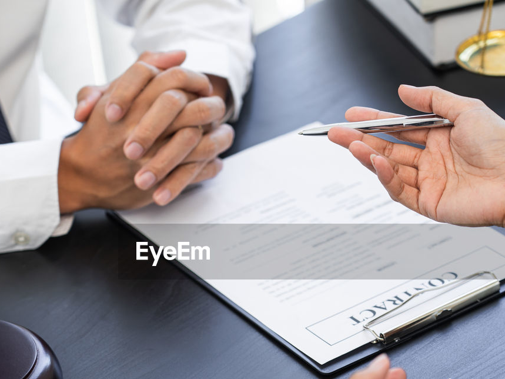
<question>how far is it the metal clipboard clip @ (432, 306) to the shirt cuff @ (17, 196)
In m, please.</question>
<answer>0.426</answer>
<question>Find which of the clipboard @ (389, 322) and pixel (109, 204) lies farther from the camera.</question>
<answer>pixel (109, 204)</answer>
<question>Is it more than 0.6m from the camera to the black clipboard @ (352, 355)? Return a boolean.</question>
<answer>True</answer>
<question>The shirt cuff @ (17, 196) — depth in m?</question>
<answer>1.057</answer>
